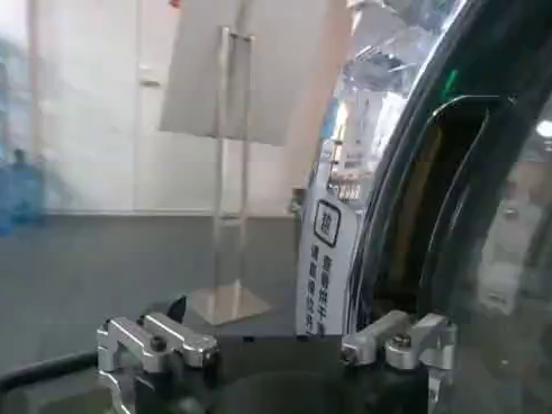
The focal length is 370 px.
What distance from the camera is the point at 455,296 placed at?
0.699 feet

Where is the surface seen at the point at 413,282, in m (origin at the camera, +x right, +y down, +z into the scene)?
(0.076, 0.042, 0.211)

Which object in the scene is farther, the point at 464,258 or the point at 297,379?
the point at 464,258

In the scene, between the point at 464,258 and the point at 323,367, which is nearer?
the point at 323,367

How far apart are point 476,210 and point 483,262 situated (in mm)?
29

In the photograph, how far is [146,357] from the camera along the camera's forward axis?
0.417 feet

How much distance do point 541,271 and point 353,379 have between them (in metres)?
0.14

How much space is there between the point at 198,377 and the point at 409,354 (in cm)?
7.7

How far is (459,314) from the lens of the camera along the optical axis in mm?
211

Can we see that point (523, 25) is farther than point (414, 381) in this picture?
Yes

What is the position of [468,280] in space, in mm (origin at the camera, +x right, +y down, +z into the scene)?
(106, 41, 212)

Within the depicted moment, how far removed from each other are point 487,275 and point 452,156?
0.07 metres

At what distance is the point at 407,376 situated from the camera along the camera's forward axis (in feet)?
0.44

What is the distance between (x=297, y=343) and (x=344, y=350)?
0.065ft

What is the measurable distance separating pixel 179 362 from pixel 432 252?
0.15 metres

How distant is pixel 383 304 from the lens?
20.3 centimetres

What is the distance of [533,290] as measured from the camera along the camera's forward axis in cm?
20.6

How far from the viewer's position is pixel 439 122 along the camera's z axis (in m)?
0.20

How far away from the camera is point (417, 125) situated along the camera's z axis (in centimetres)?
20.0

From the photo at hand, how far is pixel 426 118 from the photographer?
0.20 meters

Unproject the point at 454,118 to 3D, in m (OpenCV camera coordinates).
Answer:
(0.095, -0.047, 0.205)
